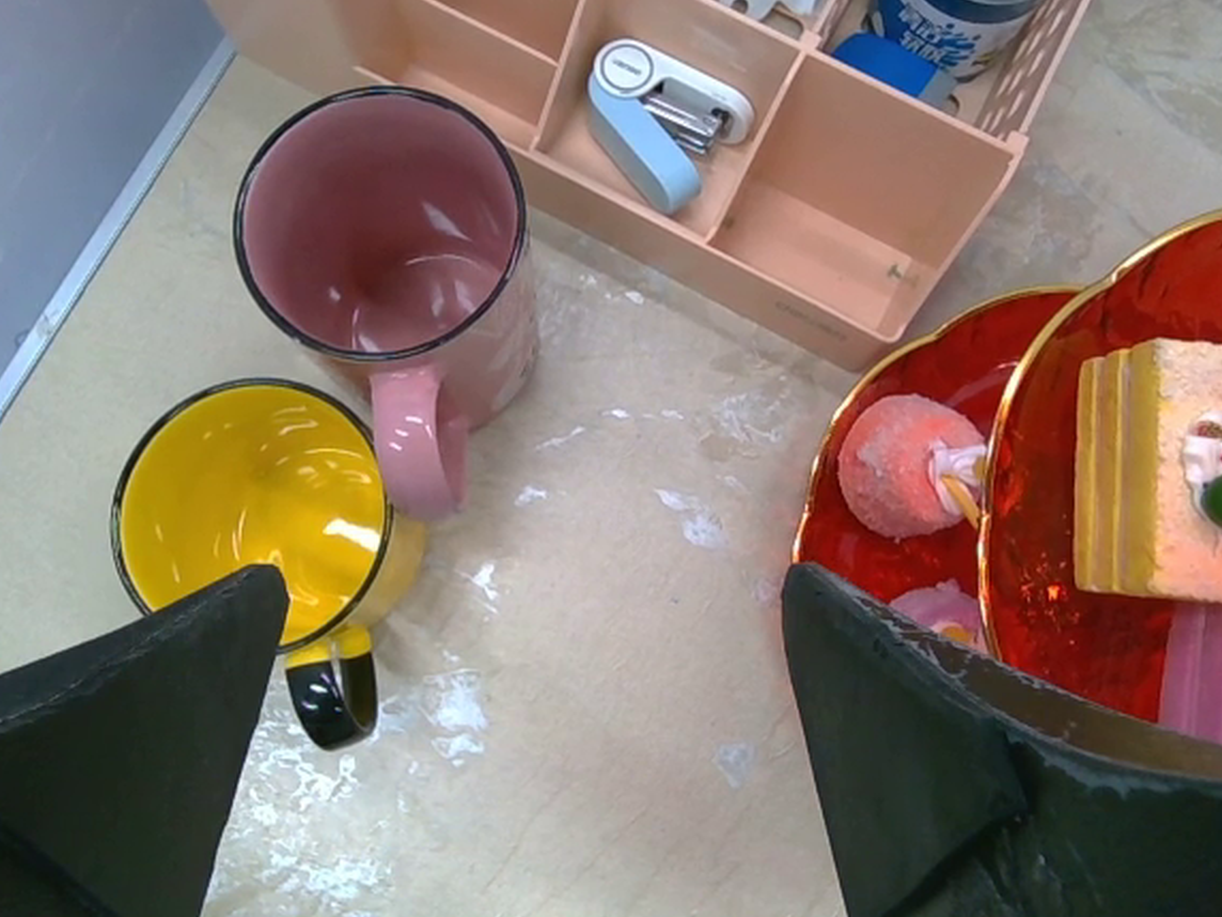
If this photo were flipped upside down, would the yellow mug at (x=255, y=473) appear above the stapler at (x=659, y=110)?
yes
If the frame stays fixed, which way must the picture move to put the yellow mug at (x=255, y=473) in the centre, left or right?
right
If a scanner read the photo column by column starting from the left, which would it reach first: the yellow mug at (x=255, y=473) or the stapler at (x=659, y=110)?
the yellow mug
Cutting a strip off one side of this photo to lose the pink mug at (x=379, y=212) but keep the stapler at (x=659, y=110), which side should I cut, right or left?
left
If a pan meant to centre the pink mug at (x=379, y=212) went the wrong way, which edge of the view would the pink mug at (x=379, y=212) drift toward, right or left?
left
